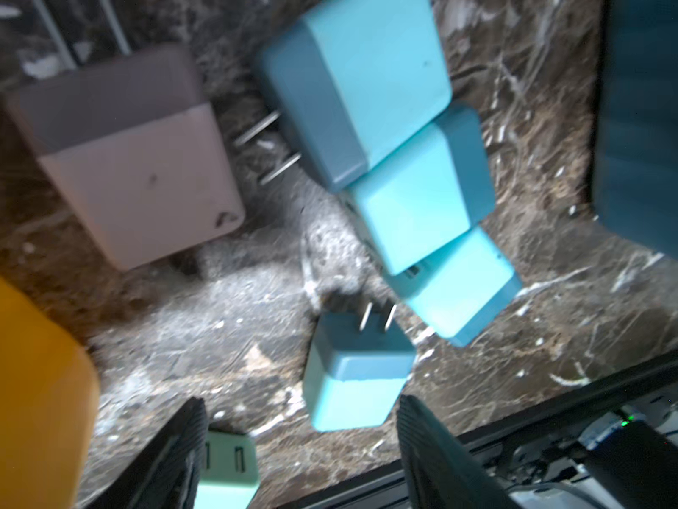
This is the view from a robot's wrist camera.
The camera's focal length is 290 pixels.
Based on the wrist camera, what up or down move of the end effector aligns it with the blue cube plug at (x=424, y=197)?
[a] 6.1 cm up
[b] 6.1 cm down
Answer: [a] 6.1 cm up
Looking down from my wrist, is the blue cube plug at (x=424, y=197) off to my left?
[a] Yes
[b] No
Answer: [b] No
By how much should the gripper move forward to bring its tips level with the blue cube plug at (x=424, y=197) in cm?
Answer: 2.6 cm
